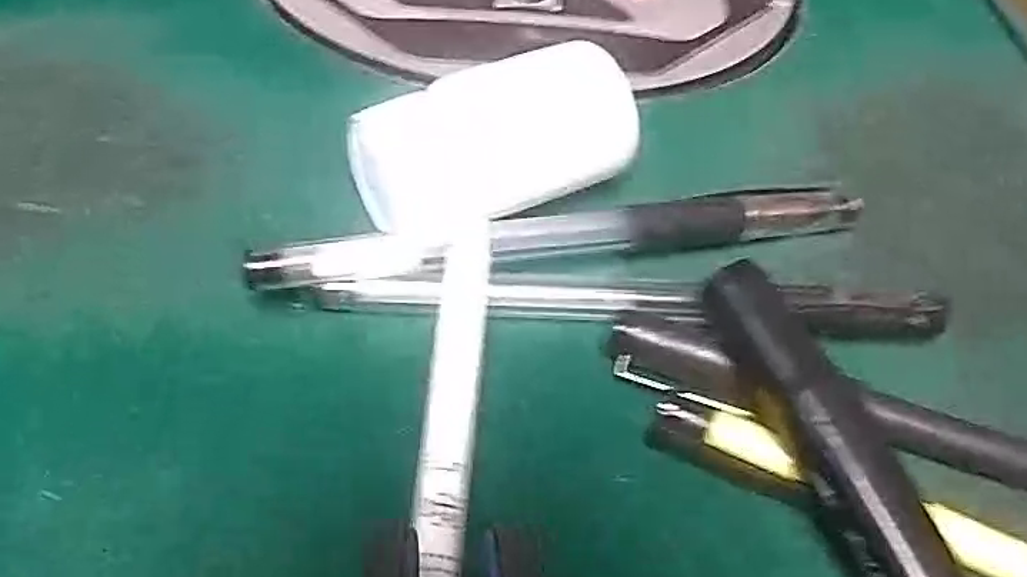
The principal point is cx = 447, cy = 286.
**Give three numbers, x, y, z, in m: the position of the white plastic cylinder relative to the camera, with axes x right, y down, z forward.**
(0.011, -0.033, 0.177)

